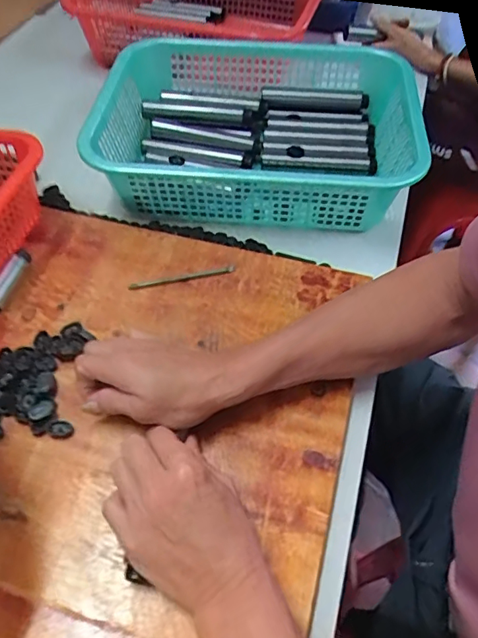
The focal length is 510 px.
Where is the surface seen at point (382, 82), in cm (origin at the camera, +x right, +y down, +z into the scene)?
(19.7, -32.5, 70.5)

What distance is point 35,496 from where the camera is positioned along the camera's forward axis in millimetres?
421

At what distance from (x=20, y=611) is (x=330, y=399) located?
0.298 metres

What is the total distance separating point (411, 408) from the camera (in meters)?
0.668

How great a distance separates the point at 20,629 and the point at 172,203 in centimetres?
43.8

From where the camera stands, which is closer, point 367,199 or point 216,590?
point 216,590

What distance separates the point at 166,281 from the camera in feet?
1.849

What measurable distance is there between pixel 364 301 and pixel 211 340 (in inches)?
6.24

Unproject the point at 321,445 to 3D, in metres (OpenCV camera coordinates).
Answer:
(0.072, 0.111, 0.448)

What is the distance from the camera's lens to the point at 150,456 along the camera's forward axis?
373 millimetres

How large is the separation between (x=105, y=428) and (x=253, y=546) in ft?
0.577

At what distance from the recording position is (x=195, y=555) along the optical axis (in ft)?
1.128

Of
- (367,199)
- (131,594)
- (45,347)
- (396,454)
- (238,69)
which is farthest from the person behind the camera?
(238,69)

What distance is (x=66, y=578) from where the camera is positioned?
0.387 meters

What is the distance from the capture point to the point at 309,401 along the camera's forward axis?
47.5 centimetres

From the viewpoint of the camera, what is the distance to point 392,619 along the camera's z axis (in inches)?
20.86

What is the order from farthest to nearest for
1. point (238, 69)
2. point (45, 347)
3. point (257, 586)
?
point (238, 69), point (45, 347), point (257, 586)

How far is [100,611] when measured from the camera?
1.228 ft

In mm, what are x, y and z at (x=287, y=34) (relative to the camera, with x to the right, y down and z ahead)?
(71, -415, 749)

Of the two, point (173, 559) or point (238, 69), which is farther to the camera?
point (238, 69)

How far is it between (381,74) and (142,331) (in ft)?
1.630

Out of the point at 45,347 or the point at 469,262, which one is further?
the point at 45,347

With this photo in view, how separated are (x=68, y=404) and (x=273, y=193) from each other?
1.016 feet
